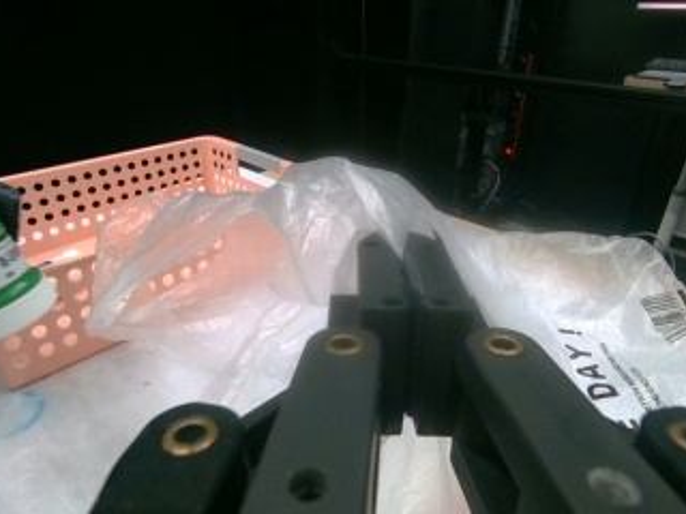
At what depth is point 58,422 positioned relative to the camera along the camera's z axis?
29.1 centimetres

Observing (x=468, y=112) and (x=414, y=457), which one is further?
(x=468, y=112)

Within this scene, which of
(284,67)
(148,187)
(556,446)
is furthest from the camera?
(284,67)

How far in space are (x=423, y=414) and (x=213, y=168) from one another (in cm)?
53.3

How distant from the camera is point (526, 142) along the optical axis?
1927 mm

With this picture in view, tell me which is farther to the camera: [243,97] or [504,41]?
[504,41]

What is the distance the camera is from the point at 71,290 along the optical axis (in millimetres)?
313

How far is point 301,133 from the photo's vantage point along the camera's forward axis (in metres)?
1.573

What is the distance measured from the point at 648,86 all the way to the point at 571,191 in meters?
0.832

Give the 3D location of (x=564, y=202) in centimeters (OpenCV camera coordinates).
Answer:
(88.1, -21.7, 181.3)

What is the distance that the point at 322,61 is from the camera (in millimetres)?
1447

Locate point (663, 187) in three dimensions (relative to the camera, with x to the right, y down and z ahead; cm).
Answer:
(102.5, -22.3, 144.4)

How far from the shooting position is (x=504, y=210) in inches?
78.33

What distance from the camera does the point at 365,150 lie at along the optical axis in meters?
1.662

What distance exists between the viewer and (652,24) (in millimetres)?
1514

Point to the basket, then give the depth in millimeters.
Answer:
[121, 183], 510 millimeters

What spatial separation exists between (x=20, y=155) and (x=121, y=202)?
2.162ft

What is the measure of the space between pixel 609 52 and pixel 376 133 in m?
0.915
